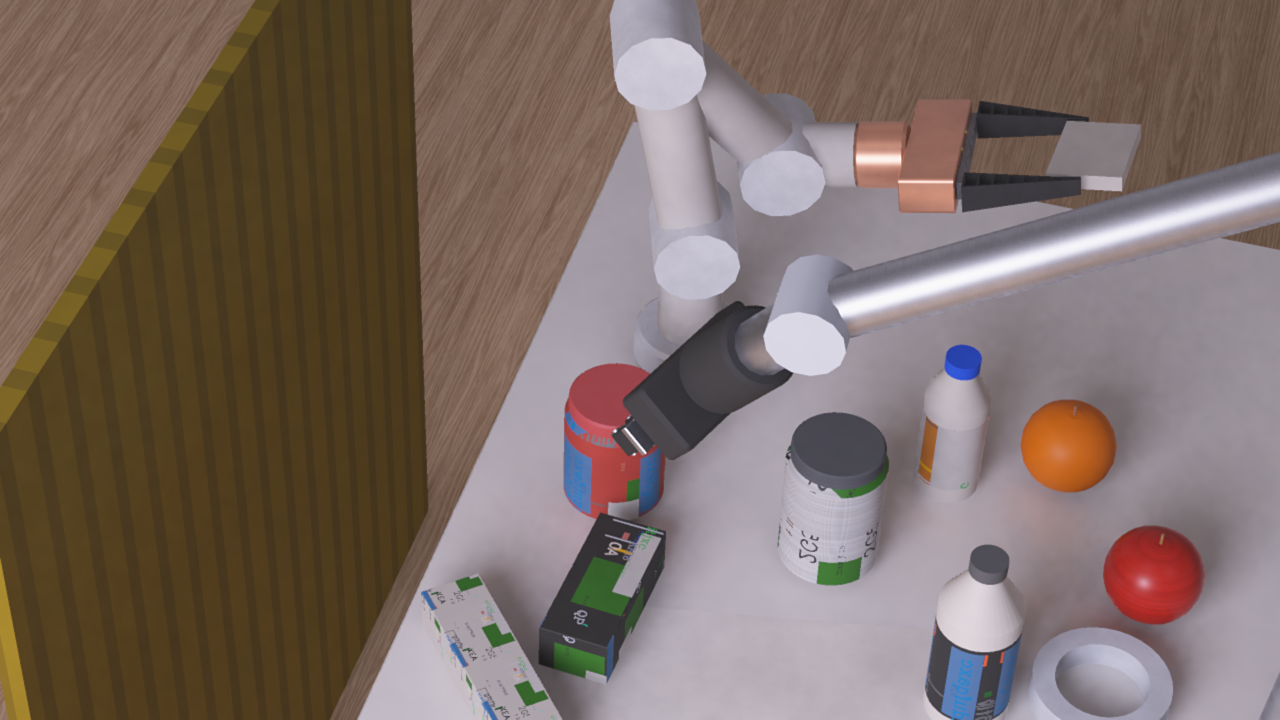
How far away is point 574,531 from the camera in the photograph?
234.5cm

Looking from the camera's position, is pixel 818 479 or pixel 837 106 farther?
pixel 837 106

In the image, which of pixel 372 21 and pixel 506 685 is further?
pixel 372 21

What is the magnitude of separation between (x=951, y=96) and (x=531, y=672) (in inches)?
73.14

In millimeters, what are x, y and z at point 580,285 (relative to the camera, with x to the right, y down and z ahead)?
(-55, -69, 2573)

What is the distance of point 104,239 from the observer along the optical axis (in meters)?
2.133

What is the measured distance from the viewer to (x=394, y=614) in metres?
3.126

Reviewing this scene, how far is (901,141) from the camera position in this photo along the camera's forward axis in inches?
93.81

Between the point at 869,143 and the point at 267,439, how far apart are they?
0.638 m

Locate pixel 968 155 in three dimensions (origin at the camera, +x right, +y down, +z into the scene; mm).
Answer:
(282, -176, 2380)

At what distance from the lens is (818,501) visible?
223.6 cm

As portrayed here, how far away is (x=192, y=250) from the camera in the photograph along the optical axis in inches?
89.97

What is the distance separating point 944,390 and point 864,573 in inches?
6.56

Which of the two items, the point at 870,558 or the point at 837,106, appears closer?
the point at 870,558

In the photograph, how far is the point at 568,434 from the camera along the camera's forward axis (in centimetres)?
231.1

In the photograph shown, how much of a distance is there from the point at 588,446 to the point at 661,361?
191 mm

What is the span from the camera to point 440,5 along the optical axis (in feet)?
13.034
